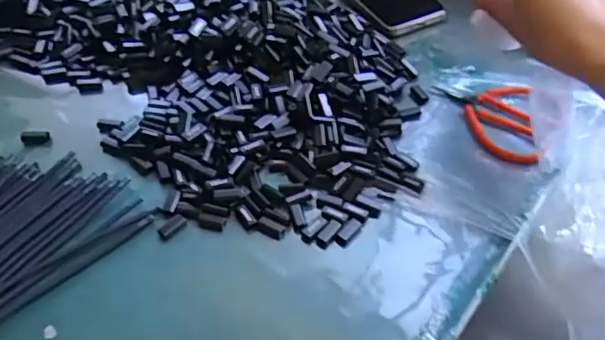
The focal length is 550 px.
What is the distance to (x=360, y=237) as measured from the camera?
1.261 ft

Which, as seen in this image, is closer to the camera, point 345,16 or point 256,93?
point 256,93

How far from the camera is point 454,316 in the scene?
34.4 cm

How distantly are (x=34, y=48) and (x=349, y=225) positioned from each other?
33.8cm

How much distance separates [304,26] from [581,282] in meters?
0.318

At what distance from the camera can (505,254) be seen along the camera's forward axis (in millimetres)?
377

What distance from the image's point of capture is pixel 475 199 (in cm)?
40.5

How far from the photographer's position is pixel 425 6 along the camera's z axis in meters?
0.565

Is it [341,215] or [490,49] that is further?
[490,49]

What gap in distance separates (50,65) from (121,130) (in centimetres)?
11.4

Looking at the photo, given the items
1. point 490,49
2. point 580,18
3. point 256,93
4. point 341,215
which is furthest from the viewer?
point 490,49

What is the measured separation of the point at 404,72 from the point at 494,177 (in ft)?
0.441

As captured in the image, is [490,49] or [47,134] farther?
[490,49]

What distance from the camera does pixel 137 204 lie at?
0.409 meters

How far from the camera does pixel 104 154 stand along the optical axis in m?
0.444

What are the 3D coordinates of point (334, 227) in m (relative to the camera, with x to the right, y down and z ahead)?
(0.024, 0.042, 0.388)

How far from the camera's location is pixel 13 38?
0.540 meters

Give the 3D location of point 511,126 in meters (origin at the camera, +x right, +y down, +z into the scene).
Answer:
(0.177, -0.036, 0.451)

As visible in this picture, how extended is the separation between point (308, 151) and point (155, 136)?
121mm

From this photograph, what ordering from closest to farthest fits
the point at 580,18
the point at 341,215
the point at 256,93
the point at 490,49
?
1. the point at 580,18
2. the point at 341,215
3. the point at 256,93
4. the point at 490,49

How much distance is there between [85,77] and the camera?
1.668ft

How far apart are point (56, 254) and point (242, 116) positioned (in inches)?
6.59

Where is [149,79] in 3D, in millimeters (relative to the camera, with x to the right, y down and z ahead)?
(-130, -77, 500)
